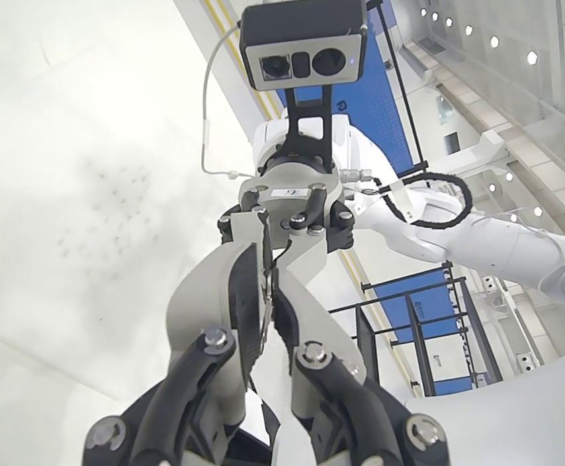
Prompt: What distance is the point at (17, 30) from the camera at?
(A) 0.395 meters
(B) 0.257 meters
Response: (B) 0.257 meters

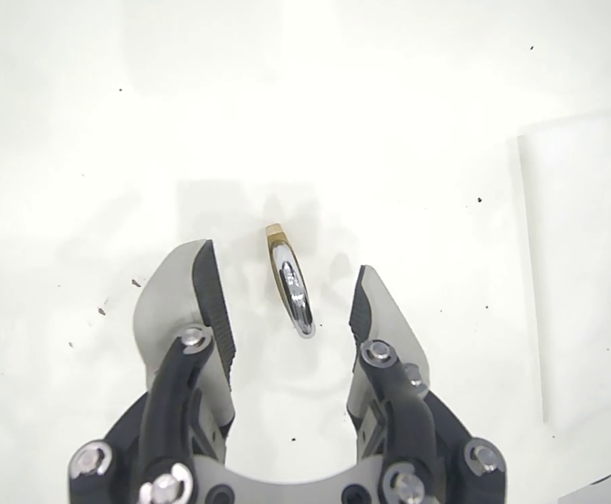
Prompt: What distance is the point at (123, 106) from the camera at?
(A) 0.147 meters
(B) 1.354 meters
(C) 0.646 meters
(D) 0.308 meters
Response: (A) 0.147 meters

